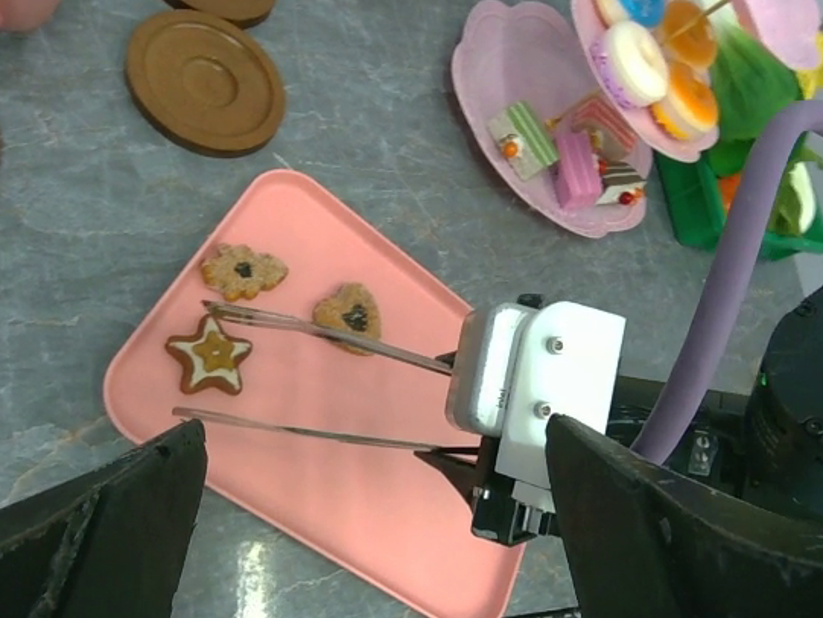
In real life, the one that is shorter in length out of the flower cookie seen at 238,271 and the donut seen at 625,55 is the flower cookie.
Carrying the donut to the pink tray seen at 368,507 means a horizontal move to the left in the frame.
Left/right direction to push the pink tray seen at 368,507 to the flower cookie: left.
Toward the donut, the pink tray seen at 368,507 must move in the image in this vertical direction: up.
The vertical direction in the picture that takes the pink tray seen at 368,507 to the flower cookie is up.
